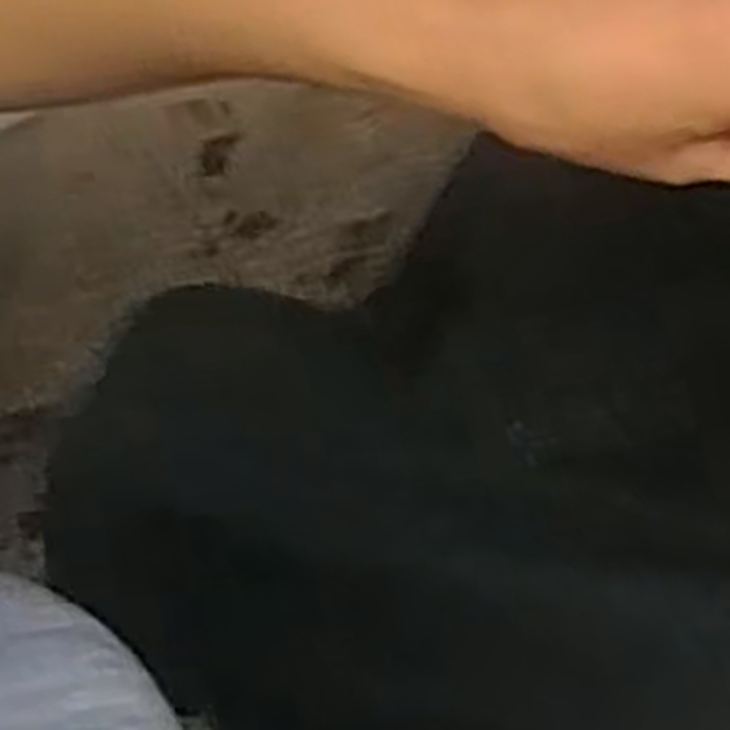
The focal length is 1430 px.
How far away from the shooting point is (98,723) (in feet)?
1.025

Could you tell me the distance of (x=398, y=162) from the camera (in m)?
1.701

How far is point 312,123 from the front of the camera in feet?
5.613

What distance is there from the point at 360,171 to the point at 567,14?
1385 millimetres

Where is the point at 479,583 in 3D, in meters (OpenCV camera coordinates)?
(0.043, 0.082, 0.539)

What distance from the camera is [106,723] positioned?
1.032 feet

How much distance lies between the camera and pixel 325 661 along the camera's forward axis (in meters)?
0.569

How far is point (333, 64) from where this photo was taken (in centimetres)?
34.3

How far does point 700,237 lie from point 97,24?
2.233 feet

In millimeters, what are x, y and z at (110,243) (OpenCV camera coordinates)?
(-281, -137, 1622)

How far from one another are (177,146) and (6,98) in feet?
4.336

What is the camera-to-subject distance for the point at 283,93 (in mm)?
1725

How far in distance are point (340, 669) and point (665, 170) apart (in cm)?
29.0

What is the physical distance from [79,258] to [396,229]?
1.152ft

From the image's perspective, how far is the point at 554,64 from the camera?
0.324m

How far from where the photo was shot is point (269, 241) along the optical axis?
164.2 cm

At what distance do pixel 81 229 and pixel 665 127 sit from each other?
136.9 cm

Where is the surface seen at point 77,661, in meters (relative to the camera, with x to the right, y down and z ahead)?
(-0.062, 0.064, 0.322)
